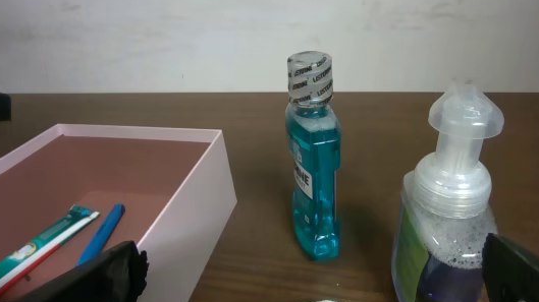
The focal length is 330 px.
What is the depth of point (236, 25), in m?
0.59
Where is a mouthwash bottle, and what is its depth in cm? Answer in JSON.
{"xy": [312, 120], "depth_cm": 23.1}
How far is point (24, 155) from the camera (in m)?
0.32
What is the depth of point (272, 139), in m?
0.48
